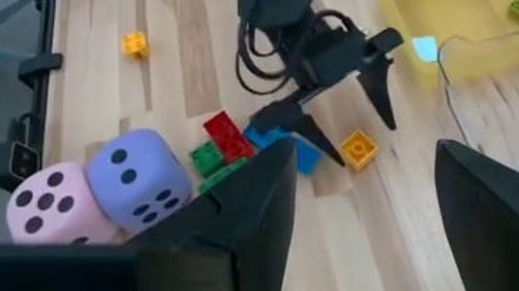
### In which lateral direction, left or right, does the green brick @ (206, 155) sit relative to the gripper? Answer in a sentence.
Measured against the claw, the green brick @ (206, 155) lies left.

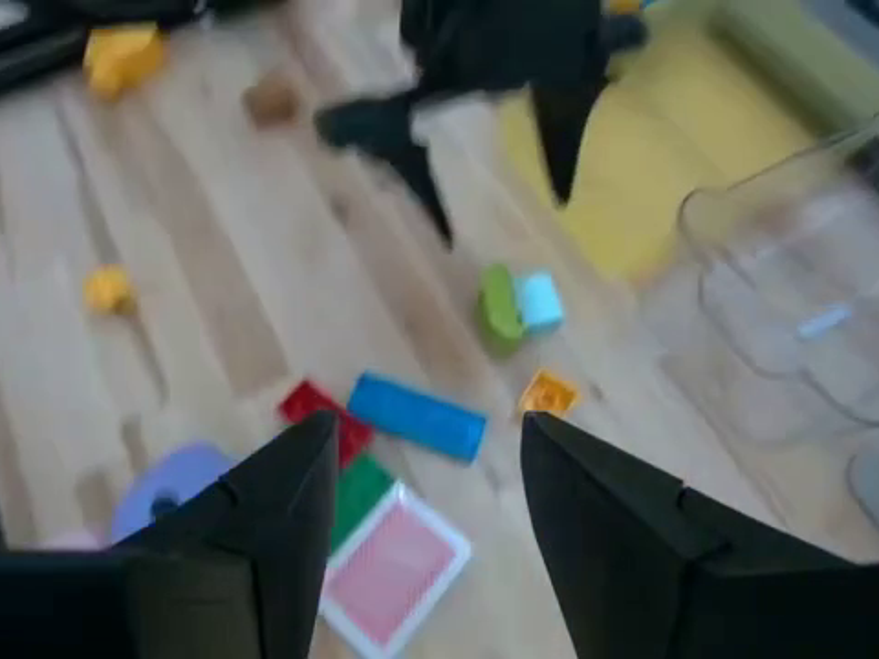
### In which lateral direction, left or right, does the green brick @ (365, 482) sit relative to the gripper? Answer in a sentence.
Measured against the claw, the green brick @ (365, 482) lies left.

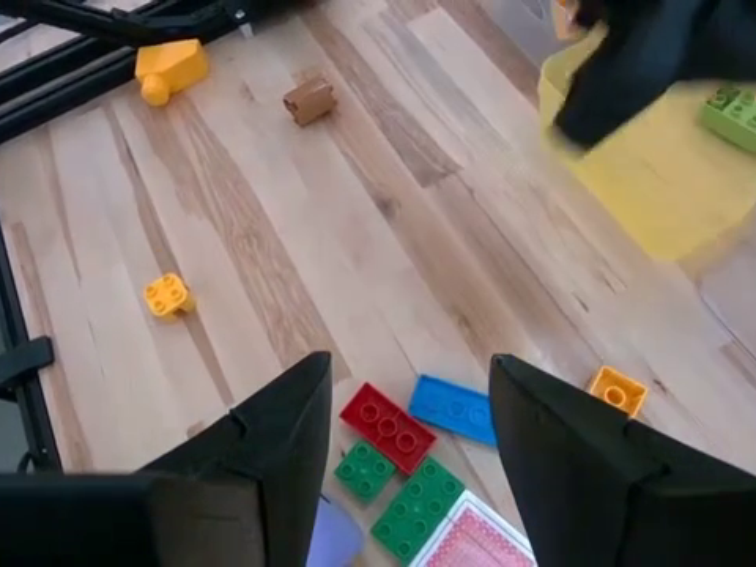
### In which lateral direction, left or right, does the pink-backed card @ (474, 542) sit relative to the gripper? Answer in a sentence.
Measured against the claw, the pink-backed card @ (474, 542) lies right.

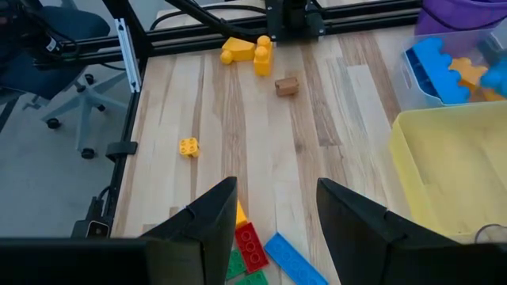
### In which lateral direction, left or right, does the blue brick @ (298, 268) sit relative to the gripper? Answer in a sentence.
Measured against the claw, the blue brick @ (298, 268) lies right.

